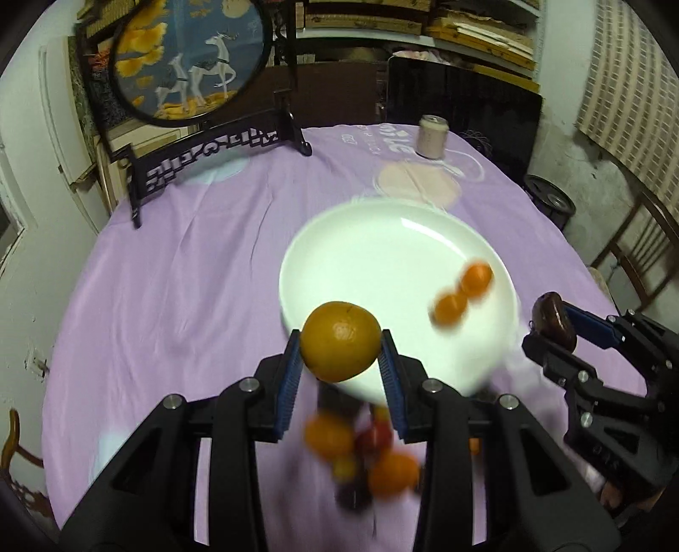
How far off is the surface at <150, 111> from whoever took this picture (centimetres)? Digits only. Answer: 29.9
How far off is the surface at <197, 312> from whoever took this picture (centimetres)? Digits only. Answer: 25.5
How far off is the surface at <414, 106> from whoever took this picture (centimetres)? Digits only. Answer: 98.5
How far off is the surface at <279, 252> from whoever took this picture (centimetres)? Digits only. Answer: 31.8
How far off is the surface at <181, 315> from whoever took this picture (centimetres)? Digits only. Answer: 25.1
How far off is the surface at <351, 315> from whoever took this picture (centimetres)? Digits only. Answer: 10.7
